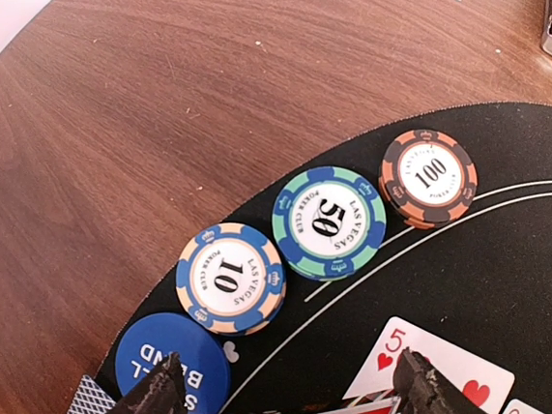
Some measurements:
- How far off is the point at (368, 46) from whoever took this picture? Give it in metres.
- 0.16 metres
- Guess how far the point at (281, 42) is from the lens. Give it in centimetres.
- 17 centimetres
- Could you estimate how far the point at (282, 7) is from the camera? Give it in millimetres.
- 177 millimetres
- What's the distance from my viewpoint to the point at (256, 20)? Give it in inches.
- 7 inches
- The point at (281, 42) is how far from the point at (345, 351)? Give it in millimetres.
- 156 millimetres
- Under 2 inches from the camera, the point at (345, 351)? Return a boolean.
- false
